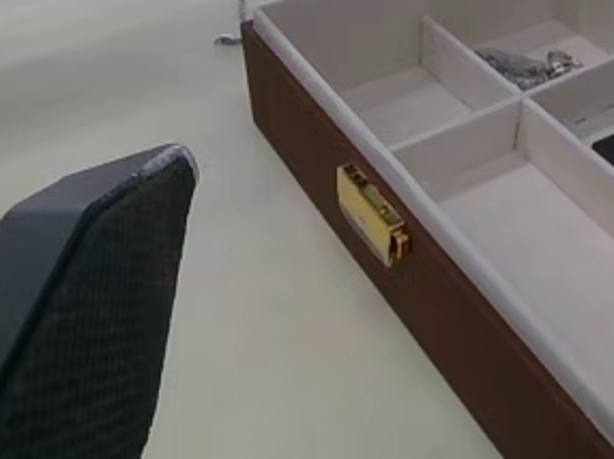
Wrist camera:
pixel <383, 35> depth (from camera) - 36.1cm
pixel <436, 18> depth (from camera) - 36.7cm
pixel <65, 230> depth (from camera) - 7.6cm
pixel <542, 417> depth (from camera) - 22.0cm
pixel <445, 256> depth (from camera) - 24.3cm
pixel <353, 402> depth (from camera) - 27.1cm
